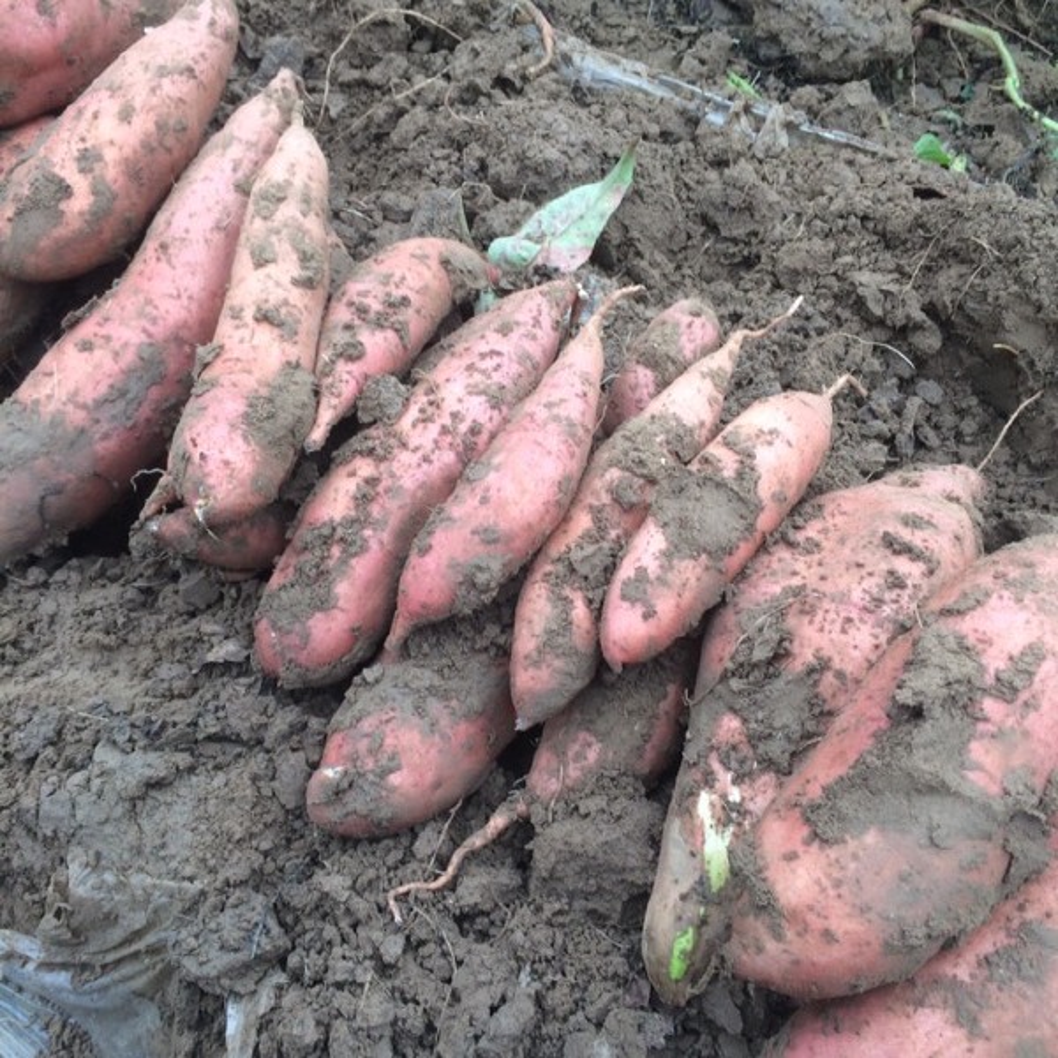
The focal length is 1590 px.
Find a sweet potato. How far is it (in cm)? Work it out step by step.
Location: (792, 683)
Endpoints: (644, 958), (908, 471)
Apparent span = √((908 - 644)² + (958 - 471)²) = 554 px
Real span ≈ 21.2 cm
Distance = focal length · real span / apparent span = 1590 · 21.2 / 554 = 60.8 cm
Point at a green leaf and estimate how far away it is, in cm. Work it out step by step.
Location: (565, 224)
Endpoints: (505, 270), (633, 170)
Apparent span = √((633 - 505)² + (270 - 170)²) = 162 px
Real span ≈ 7.8 cm
Distance = focal length · real span / apparent span = 1590 · 7.8 / 162 = 76.6 cm
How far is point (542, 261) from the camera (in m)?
0.748
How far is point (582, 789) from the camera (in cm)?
61.1
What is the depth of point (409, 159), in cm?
80.0
